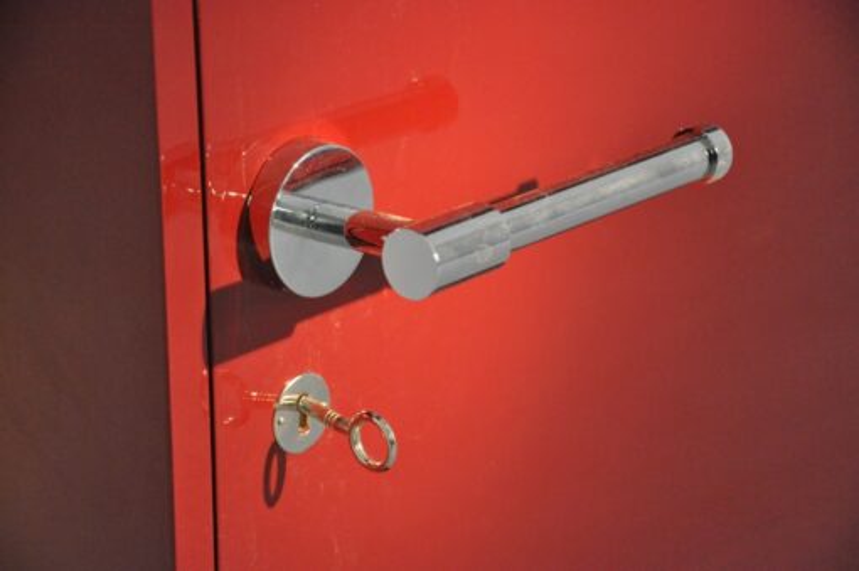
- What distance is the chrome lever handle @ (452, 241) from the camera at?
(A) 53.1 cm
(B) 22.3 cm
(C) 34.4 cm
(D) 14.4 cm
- (A) 53.1 cm
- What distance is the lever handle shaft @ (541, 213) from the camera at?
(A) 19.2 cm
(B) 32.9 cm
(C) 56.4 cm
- (C) 56.4 cm
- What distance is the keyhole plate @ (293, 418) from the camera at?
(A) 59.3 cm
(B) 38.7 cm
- (A) 59.3 cm
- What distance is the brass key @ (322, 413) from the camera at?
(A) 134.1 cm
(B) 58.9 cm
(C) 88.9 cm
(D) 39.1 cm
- (B) 58.9 cm
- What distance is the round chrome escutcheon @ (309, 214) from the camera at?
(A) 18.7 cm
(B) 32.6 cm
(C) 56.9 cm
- (C) 56.9 cm
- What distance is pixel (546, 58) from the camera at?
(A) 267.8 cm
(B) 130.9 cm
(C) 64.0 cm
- (C) 64.0 cm
